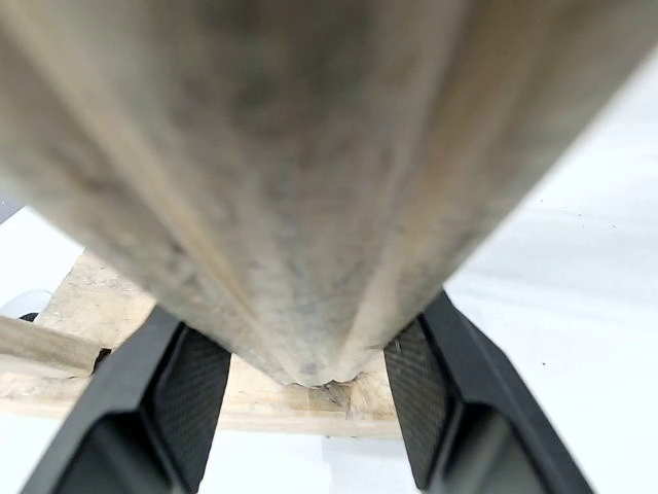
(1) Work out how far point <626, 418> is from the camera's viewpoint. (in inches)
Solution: 5.5 in
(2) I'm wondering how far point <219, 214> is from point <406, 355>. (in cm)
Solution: 5.1 cm
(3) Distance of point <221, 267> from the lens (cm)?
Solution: 5.1 cm
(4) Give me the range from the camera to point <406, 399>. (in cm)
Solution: 7.0 cm
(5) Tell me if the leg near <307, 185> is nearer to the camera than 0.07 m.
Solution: Yes
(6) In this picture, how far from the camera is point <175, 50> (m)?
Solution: 0.027 m
